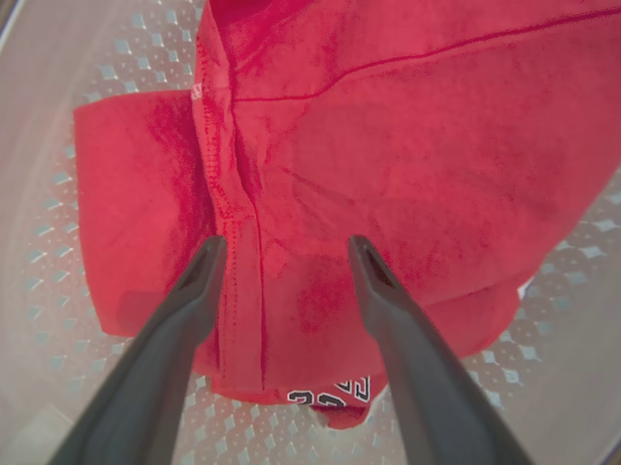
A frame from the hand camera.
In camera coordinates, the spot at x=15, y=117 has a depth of 4.3 inches.
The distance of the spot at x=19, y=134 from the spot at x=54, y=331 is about 3.5 inches.
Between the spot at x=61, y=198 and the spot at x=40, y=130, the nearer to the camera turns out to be the spot at x=40, y=130.
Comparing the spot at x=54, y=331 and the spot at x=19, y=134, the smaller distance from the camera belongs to the spot at x=19, y=134.
